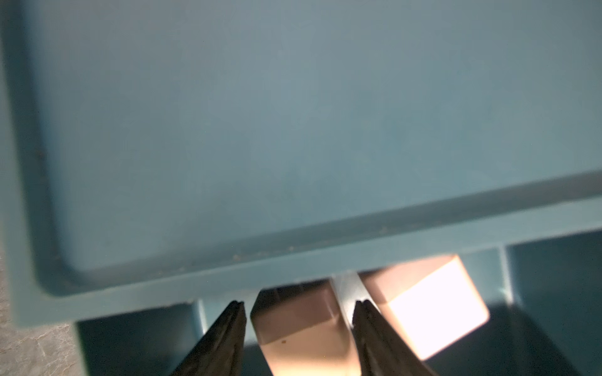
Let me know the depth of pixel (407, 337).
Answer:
9.3 cm
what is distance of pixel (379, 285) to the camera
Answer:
9.1 cm
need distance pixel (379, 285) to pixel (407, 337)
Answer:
2.6 cm
